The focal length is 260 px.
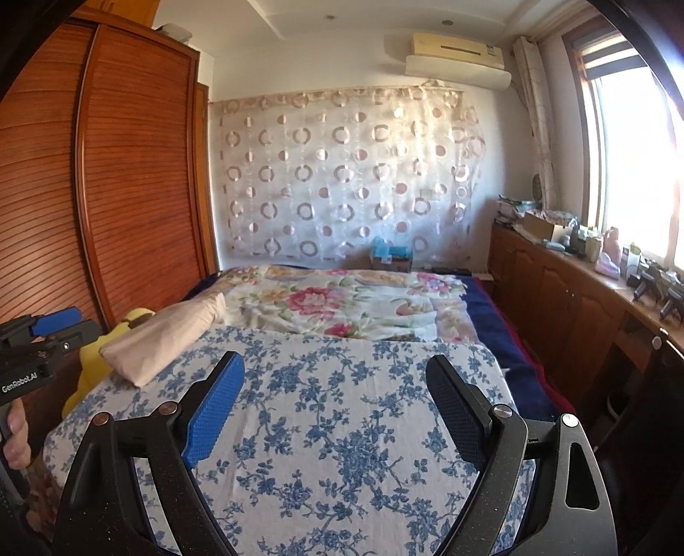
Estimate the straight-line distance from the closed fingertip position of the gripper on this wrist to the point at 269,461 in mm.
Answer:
216

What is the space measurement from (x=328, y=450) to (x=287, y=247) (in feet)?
6.853

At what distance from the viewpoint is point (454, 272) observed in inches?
77.71

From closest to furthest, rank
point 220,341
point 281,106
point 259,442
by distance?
point 259,442, point 220,341, point 281,106

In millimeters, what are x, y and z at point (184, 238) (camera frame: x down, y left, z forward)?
(-234, 776, 1193)

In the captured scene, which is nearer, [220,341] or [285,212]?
[220,341]

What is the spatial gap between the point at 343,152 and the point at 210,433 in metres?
2.124

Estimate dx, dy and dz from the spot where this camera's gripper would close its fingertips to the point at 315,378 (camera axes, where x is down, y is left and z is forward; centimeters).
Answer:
(10.7, 3.0, 25.0)

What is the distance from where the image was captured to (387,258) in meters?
1.979

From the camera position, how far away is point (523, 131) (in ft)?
5.117

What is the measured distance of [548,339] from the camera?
112.1 cm

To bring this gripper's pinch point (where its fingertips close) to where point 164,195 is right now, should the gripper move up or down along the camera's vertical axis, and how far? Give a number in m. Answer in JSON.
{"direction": "up", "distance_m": 0.448}

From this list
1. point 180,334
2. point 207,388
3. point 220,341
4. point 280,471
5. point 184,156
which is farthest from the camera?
point 184,156

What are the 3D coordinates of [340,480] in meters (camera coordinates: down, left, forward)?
(0.210, -0.006, 0.224)

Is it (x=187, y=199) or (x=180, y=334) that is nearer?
(x=180, y=334)

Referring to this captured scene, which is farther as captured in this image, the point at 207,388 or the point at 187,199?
the point at 187,199

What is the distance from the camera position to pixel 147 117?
0.760 m

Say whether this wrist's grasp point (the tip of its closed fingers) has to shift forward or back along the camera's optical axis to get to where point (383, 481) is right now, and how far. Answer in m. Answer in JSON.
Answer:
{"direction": "forward", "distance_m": 0.090}

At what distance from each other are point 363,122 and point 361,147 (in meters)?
0.208

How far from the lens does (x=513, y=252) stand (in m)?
1.601

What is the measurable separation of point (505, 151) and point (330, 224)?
5.487 feet

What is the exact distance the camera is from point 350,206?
6.750 ft

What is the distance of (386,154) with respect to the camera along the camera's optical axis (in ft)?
6.115

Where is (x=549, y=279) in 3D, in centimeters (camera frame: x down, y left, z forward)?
(-1.9, -124.0, 115.0)

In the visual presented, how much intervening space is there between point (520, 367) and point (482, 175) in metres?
1.713

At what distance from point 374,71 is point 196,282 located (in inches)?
80.73

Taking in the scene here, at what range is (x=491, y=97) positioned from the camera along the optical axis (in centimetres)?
150.8
